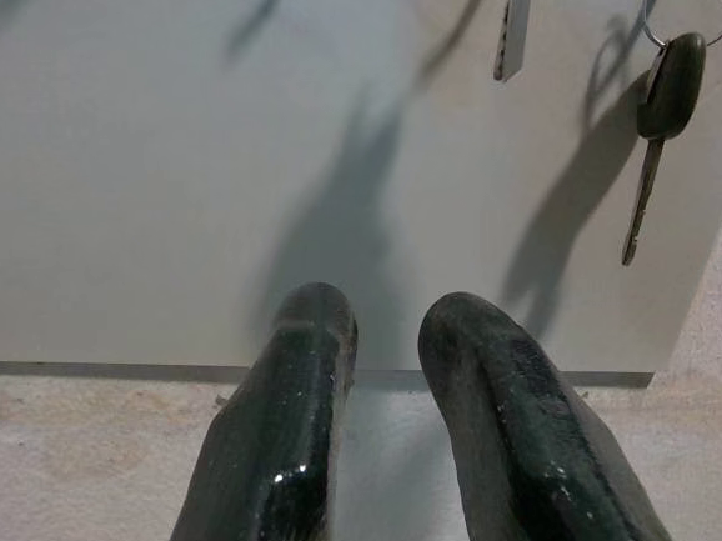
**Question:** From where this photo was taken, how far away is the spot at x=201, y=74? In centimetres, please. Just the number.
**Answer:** 15.6

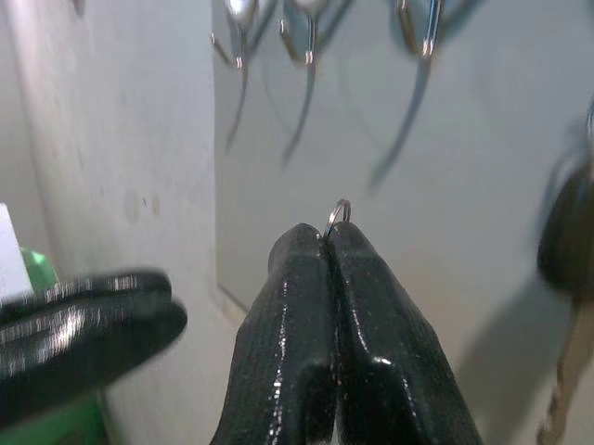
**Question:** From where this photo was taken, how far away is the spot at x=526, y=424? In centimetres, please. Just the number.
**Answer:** 10.6

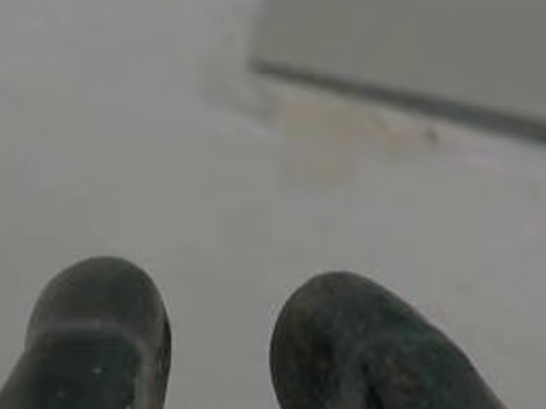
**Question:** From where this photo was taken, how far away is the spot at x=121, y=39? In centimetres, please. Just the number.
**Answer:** 38.8

